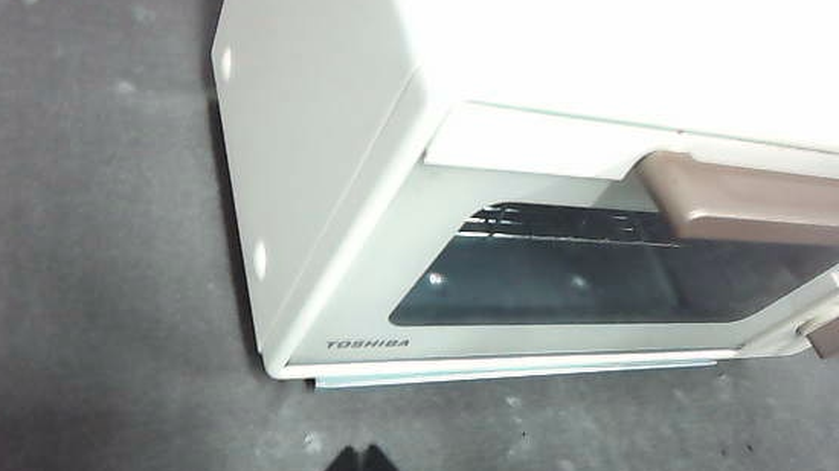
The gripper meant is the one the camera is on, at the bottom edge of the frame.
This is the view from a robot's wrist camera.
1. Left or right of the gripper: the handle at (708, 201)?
right
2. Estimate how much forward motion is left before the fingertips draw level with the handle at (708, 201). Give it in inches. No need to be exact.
approximately 4 in
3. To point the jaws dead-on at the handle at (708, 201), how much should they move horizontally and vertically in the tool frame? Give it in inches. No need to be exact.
right 4 in, then up 1 in
